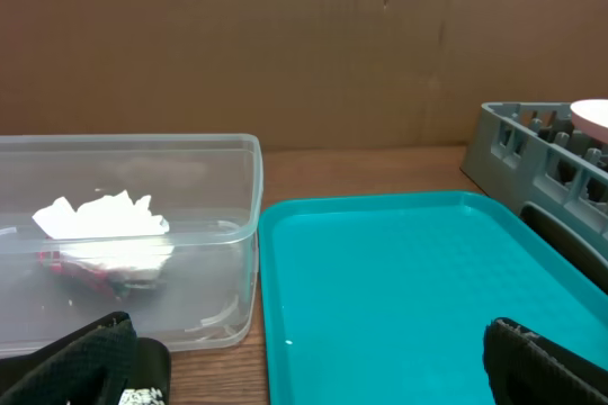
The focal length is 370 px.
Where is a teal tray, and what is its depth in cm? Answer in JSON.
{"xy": [394, 270], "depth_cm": 36.3}
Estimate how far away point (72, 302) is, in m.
0.24
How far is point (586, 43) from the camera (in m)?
0.60
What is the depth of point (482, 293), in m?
0.34
